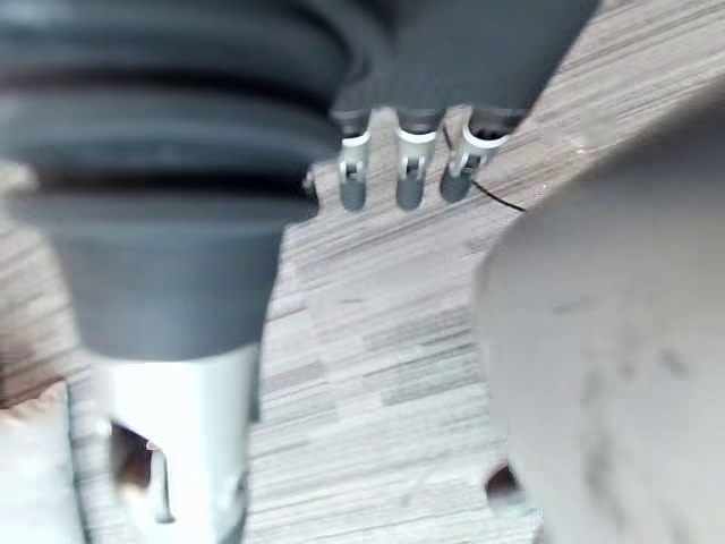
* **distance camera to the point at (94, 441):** 73 cm
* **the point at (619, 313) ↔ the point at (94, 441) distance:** 96 cm
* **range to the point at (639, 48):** 55 cm
